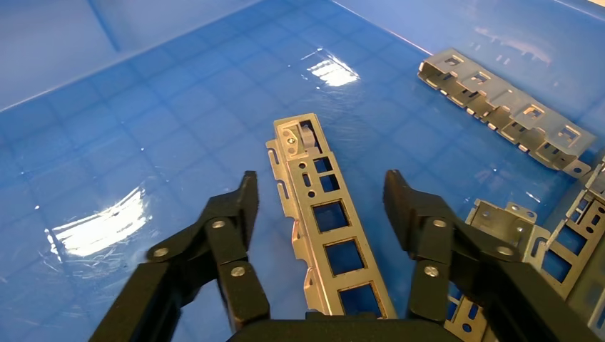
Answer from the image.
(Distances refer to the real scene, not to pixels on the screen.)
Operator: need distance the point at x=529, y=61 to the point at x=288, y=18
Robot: about 211 mm
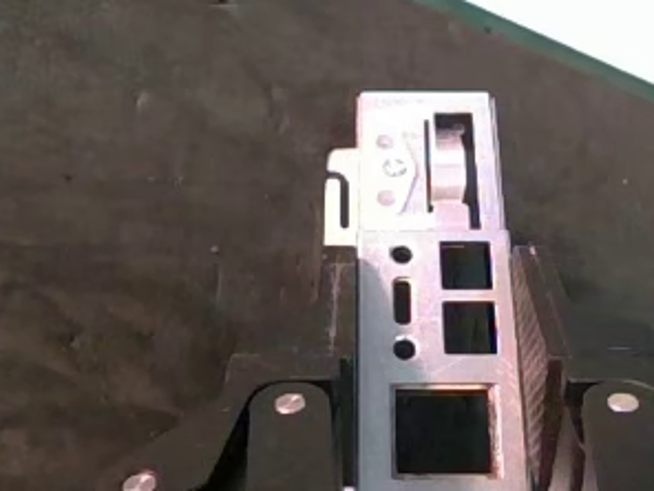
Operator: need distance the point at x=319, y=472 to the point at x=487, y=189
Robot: about 78 mm
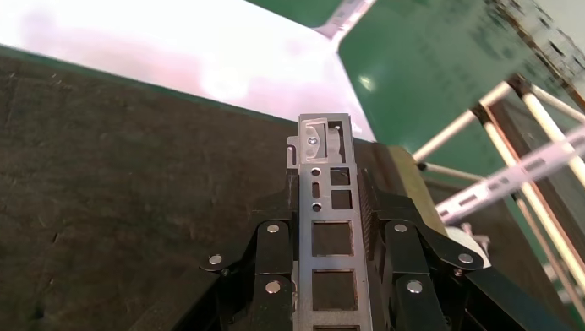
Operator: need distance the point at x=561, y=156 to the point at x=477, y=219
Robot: about 893 mm
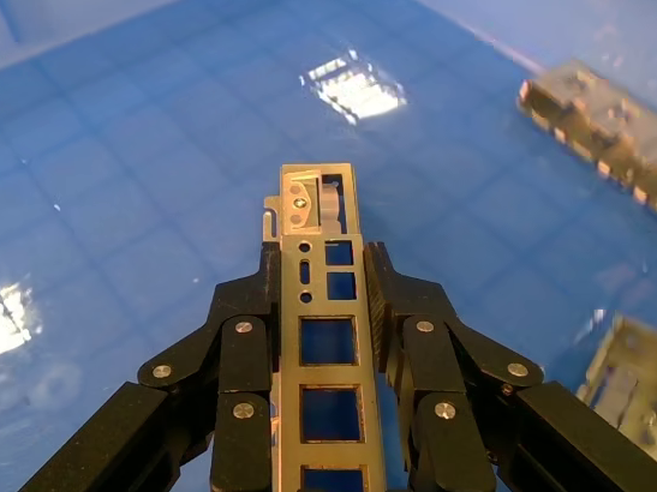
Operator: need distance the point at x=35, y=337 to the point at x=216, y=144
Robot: about 117 mm
